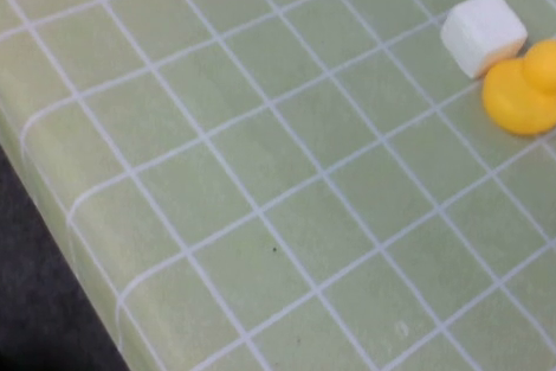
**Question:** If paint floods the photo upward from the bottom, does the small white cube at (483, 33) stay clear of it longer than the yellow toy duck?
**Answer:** yes

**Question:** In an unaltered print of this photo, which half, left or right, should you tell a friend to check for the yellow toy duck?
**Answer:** right

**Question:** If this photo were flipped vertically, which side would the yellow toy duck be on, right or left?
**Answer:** right

